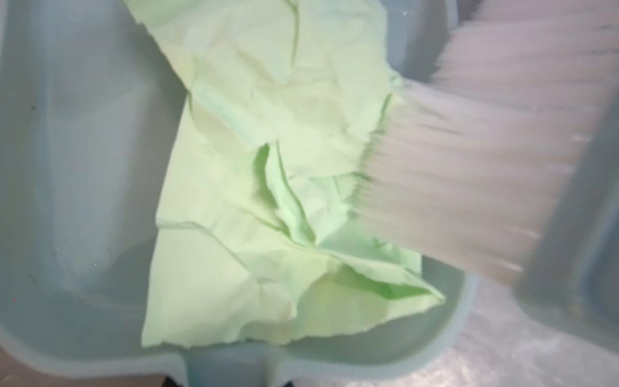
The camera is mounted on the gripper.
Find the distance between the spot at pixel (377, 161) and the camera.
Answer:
Estimated at 0.094 meters.
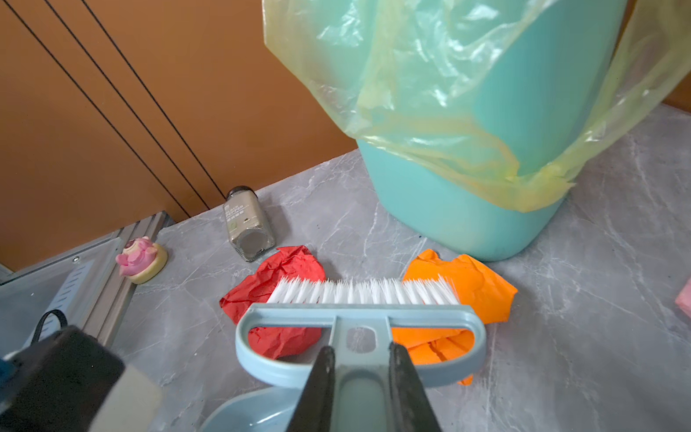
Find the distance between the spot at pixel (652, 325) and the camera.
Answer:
Estimated at 0.202 meters.
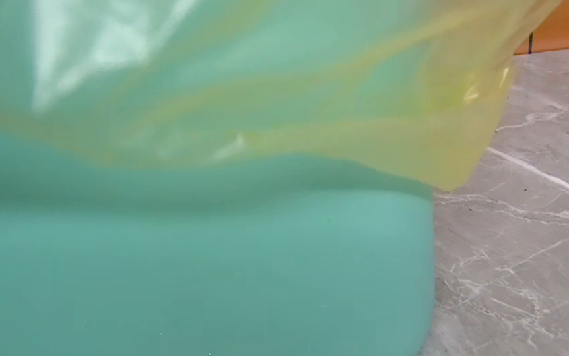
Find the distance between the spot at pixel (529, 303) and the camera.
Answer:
Estimated at 0.192 meters.
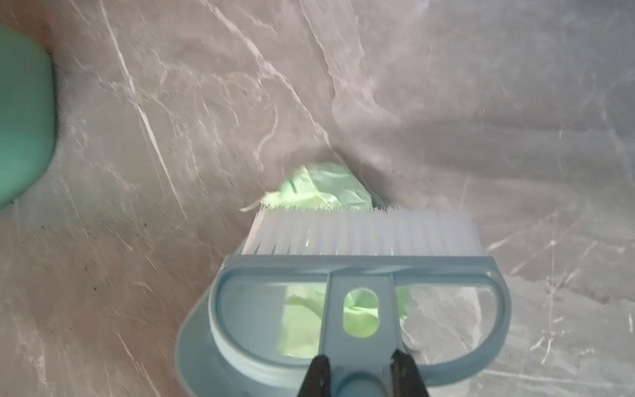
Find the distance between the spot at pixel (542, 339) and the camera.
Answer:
Estimated at 0.171 meters.
